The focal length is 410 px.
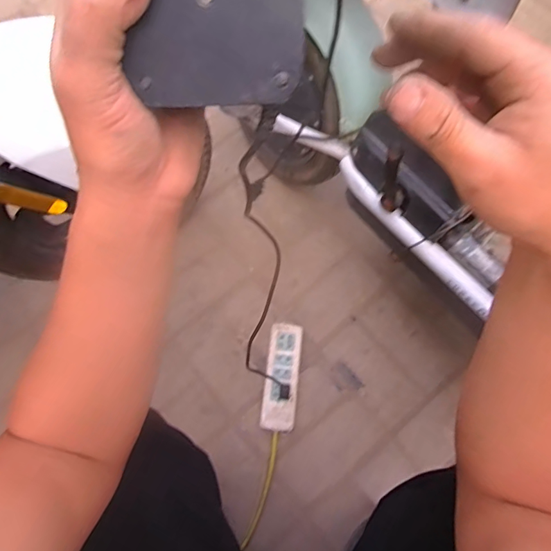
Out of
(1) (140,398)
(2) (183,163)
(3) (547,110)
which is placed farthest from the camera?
(1) (140,398)

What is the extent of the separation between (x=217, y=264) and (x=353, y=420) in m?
0.402

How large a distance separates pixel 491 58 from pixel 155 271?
0.208 m

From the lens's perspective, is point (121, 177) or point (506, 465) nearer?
point (121, 177)

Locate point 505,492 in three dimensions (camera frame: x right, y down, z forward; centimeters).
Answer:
(15.7, 14.8, 28.3)

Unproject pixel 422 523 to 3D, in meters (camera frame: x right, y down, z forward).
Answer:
(0.139, 0.232, 0.393)

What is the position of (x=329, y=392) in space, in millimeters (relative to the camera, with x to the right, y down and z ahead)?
(100, 217, 774)

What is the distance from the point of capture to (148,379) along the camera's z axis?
0.317 metres

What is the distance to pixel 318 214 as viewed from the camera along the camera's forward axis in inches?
34.39

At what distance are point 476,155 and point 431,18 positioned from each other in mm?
68

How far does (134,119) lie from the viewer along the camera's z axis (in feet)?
0.596

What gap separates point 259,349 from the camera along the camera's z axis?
0.804 meters

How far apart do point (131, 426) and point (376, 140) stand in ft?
1.456

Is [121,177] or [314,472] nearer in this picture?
[121,177]

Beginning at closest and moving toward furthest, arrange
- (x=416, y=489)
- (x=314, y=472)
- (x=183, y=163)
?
1. (x=183, y=163)
2. (x=416, y=489)
3. (x=314, y=472)

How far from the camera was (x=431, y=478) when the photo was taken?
41.5 cm

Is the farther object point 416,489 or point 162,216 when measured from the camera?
point 416,489

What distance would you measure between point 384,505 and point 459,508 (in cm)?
15.0

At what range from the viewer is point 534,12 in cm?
101.8

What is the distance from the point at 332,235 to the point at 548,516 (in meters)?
0.642

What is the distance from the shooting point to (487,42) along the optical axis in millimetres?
177

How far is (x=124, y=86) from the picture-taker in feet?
0.570

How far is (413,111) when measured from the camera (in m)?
0.183
